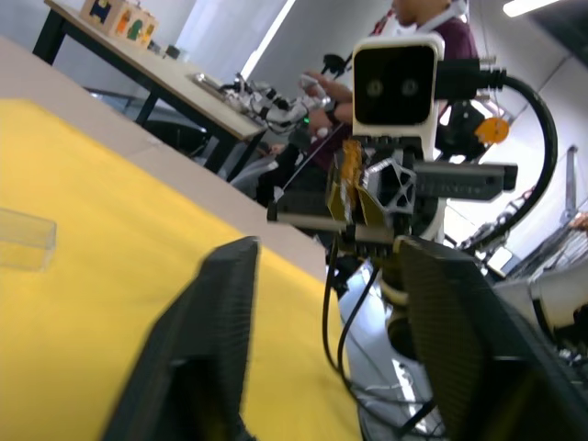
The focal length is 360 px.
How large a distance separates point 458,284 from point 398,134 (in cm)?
14.3

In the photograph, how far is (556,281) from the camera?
0.311 m

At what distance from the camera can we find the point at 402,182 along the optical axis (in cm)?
15.5

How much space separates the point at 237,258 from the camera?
0.081m

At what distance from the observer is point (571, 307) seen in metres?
0.289

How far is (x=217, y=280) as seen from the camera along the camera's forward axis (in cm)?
7.3

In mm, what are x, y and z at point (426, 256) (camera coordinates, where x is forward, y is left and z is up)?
(82, -31, -9)

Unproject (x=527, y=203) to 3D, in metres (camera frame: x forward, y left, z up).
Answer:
(0.199, -0.132, 0.008)

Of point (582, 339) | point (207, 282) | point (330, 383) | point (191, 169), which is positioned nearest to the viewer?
point (207, 282)

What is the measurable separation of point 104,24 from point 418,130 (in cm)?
140.5

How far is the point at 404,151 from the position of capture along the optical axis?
0.597 feet

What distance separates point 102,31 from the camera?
4.069ft

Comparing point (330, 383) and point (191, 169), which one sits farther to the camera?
point (191, 169)

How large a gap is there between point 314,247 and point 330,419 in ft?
1.324

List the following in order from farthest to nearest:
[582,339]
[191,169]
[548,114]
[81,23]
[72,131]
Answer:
[81,23]
[191,169]
[72,131]
[582,339]
[548,114]

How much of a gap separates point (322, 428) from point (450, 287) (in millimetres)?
283

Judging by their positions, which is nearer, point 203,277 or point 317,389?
point 203,277

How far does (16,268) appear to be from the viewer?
0.248 meters

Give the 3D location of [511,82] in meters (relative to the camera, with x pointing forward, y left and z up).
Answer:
(0.180, -0.111, 0.069)

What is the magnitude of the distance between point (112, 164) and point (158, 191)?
6.6cm

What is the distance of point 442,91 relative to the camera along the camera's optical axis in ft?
0.627

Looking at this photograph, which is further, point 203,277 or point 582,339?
point 582,339

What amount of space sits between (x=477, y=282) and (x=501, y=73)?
15.7 cm
